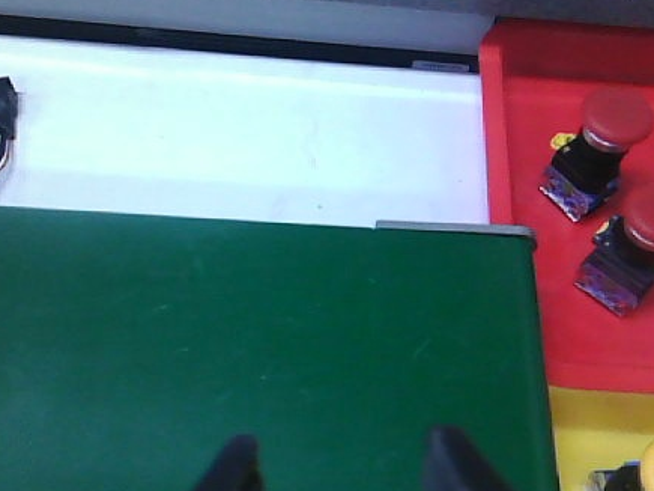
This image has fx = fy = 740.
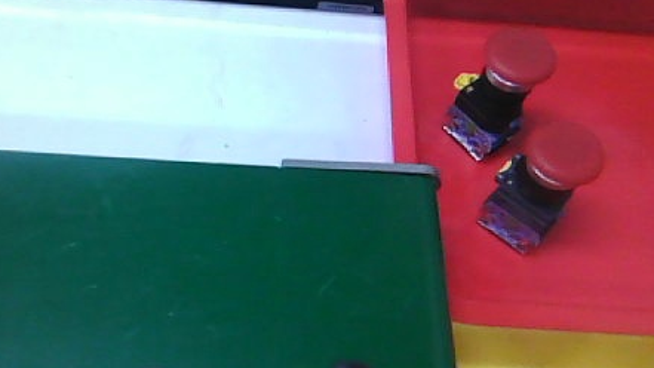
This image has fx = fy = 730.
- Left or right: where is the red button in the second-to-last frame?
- Right.
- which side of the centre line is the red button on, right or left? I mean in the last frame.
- Right.
